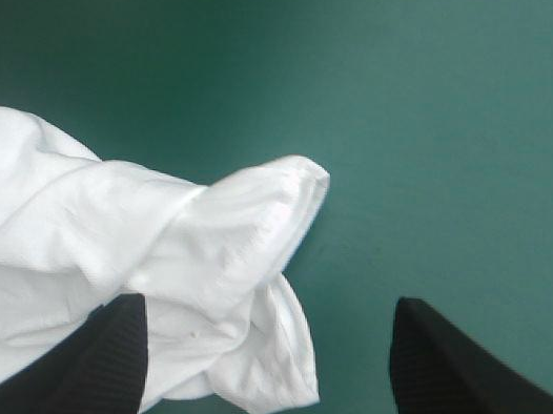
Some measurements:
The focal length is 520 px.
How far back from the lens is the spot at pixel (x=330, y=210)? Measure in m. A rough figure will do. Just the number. 0.35
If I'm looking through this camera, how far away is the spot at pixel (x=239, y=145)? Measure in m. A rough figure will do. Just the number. 0.36
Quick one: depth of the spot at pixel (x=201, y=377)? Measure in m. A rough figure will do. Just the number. 0.33
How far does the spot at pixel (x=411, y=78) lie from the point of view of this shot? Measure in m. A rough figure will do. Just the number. 0.36
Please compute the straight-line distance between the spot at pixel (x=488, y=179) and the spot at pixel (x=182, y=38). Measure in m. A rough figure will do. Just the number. 0.24
